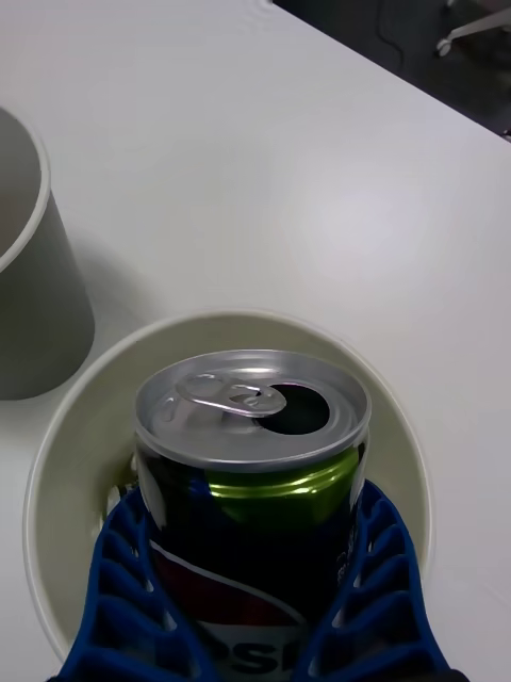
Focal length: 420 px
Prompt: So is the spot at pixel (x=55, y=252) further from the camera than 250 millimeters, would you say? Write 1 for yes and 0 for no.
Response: 1

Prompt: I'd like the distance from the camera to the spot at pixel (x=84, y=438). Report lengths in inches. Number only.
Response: 10.0

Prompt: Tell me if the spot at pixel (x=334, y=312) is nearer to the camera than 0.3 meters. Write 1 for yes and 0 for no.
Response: 0

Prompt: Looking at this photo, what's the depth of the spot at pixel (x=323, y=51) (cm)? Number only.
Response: 73.7

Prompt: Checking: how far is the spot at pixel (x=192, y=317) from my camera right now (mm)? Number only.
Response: 250

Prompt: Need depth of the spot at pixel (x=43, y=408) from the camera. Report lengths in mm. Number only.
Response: 444

